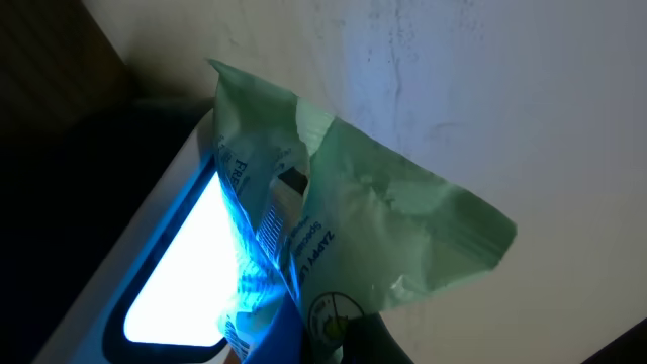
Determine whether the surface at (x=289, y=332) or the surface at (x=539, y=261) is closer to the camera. surface at (x=289, y=332)
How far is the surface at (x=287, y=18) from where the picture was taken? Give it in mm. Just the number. 137
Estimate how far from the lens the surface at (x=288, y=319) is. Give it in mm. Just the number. 70
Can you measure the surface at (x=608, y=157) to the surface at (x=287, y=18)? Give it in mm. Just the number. 177
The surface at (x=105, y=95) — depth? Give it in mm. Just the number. 160
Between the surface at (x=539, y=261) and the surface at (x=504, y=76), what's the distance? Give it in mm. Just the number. 167
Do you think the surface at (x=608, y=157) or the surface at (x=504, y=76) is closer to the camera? surface at (x=504, y=76)
